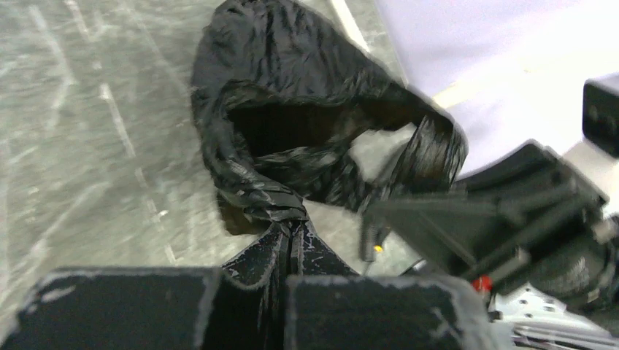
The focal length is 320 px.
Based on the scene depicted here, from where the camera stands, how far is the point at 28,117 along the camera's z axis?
338mm

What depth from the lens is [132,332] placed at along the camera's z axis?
30mm

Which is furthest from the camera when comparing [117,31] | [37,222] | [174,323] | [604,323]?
[117,31]

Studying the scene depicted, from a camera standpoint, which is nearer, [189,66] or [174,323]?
[174,323]

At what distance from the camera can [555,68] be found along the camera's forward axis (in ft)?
1.85

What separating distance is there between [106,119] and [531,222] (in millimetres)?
437

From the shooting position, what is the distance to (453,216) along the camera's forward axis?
20.5cm

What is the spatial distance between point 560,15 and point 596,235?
554 millimetres

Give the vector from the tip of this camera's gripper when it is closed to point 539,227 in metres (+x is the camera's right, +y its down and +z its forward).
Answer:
(0.142, 0.013, 0.035)

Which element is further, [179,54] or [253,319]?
[179,54]

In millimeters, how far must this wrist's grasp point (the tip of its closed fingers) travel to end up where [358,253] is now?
418

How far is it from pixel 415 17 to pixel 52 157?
74.6 cm

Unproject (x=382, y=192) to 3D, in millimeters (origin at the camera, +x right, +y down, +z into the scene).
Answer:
(52, 11, 222)

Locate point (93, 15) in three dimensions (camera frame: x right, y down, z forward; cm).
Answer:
(-27.5, -20.7, 39.8)

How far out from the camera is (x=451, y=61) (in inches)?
27.57

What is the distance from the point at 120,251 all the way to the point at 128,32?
286mm

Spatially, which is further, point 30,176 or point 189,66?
point 189,66

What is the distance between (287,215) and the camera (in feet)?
0.42

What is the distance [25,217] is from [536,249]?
0.45 meters

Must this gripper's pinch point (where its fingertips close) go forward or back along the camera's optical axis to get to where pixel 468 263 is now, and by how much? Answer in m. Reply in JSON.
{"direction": "forward", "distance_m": 0.064}

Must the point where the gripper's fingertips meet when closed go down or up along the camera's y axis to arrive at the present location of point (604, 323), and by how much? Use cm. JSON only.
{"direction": "down", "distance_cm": 8.0}

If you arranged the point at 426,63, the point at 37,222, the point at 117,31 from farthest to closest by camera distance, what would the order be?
the point at 426,63 > the point at 117,31 > the point at 37,222

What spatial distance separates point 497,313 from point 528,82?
43.4 cm

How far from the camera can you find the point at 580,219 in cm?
17.9

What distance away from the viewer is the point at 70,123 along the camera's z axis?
1.175ft

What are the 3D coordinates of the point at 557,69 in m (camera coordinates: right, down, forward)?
(0.450, -0.194, 0.563)

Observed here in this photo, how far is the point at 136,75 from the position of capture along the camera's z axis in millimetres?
410
